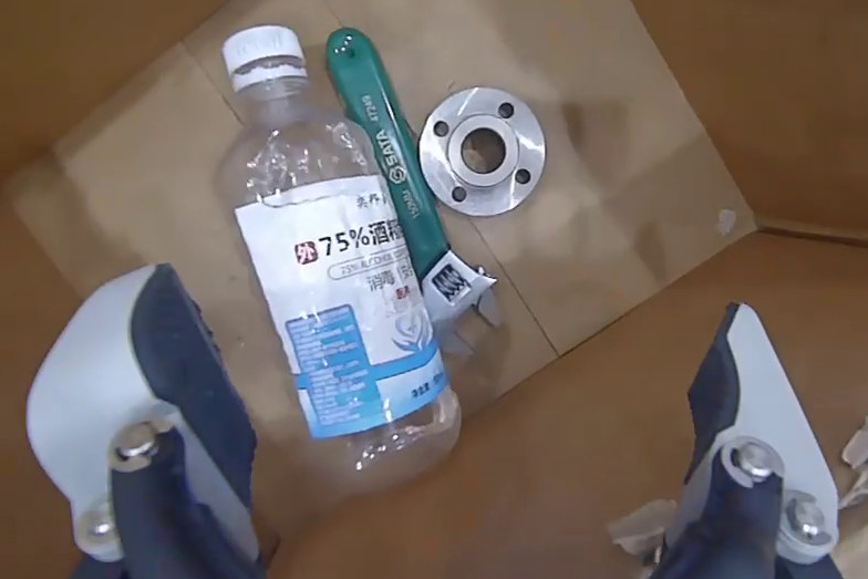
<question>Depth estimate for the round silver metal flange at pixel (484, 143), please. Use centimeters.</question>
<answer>It's 25.0cm away.</answer>
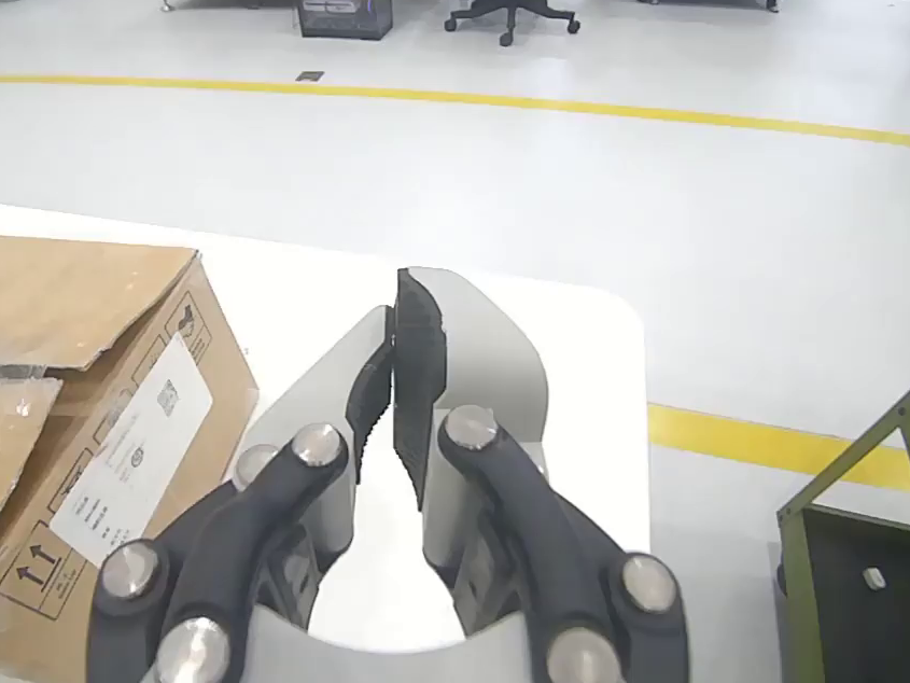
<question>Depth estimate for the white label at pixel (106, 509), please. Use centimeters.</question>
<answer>It's 28.1cm away.</answer>
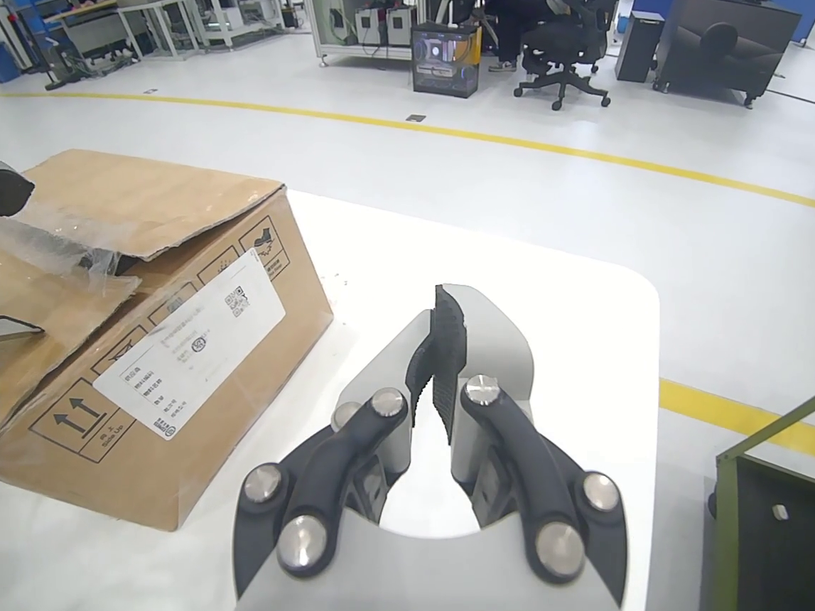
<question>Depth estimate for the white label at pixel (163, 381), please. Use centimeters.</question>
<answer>It's 21.9cm away.</answer>
